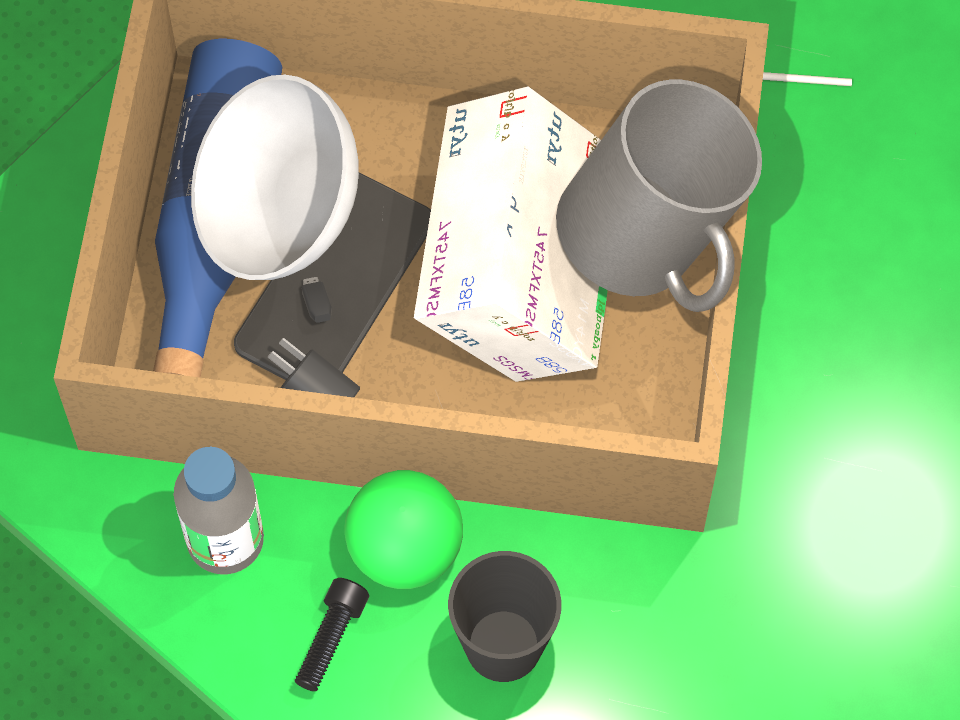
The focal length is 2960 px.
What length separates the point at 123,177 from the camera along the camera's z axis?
1848mm

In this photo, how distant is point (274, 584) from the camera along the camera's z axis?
184.9 cm

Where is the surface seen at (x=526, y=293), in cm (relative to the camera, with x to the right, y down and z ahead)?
(2.8, -4.1, 181.2)

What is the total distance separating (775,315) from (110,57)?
0.978 meters

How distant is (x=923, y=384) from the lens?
74.87 inches

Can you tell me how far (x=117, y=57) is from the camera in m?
2.704

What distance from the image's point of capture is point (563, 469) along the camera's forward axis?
1795 millimetres

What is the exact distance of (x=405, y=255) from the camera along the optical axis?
1924 mm

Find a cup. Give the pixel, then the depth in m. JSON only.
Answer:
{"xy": [504, 613], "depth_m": 1.838}

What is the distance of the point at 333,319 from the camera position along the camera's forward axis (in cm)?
190.7

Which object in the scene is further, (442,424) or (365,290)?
(365,290)

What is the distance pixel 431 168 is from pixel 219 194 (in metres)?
0.155

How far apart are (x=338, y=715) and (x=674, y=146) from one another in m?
0.408

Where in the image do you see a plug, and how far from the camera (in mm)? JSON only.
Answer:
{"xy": [313, 373], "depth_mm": 1859}

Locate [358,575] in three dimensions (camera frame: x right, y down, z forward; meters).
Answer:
(-0.076, 0.135, 1.851)

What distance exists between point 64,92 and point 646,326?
942mm

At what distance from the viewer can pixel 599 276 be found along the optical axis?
1.824 m

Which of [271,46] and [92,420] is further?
[271,46]
